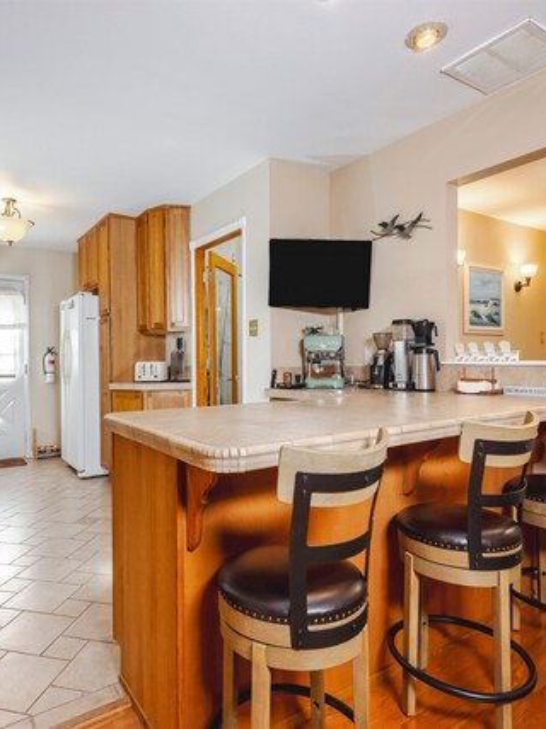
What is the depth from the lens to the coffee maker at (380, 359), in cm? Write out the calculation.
Edge pixels: (382, 331), (379, 387)
Real size parallel to the image plane: about 36.8 cm
Apparent size = sqrt((382 - 379)^2 + (387 - 331)^2) = 56 px
Focal length: about 470 px
Depth = focal length * real size / apparent size = 470 * 36.8 / 56 = 308.9 cm
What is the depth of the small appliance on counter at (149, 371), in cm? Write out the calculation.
Edge pixels: (134, 371), (168, 371)
Real size parallel to the image plane: about 35.7 cm
Apparent size = 168 - 134 = 34 px
Depth = focal length * real size / apparent size = 470 * 35.7 / 34 = 493.5 cm
